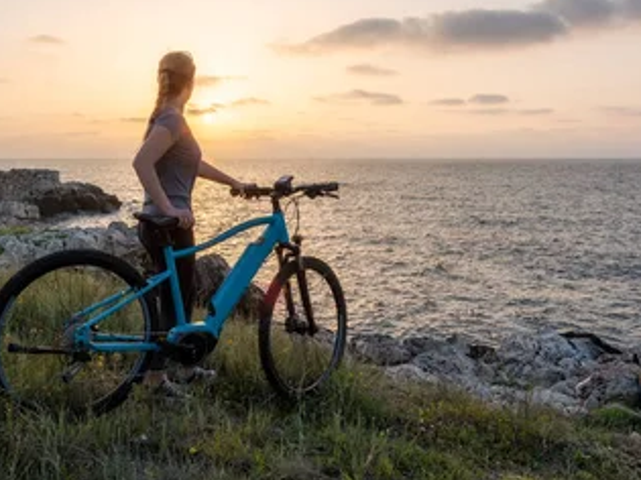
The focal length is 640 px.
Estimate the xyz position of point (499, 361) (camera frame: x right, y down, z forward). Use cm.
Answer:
(456, 311, 1796)

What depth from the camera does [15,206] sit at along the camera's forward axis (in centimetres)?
4736

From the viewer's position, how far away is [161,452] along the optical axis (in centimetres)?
441

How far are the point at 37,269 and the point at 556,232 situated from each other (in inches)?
1830

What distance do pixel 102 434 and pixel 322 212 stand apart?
2304 inches

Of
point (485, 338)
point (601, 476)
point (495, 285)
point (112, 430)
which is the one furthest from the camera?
point (495, 285)

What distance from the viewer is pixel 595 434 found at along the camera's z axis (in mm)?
6731

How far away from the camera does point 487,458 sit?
5499mm

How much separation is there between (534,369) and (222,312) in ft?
43.3

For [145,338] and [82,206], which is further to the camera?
[82,206]

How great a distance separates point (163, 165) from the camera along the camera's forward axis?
207 inches

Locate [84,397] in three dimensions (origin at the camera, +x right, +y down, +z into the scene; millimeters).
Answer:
(-1855, 1240, 4912)

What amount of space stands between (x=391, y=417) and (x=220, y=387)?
5.20 feet

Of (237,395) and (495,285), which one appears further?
(495,285)

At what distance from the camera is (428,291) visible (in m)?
27.3

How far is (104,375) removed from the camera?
5129mm

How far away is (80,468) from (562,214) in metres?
61.6

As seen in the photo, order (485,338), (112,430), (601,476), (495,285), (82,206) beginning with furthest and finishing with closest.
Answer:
1. (82,206)
2. (495,285)
3. (485,338)
4. (601,476)
5. (112,430)

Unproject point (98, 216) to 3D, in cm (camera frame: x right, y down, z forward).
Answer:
(-1945, -199, 5396)

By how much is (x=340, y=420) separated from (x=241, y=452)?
124 centimetres

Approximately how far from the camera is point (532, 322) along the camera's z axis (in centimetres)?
2326

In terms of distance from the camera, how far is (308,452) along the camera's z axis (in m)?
4.97

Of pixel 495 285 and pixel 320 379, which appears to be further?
pixel 495 285
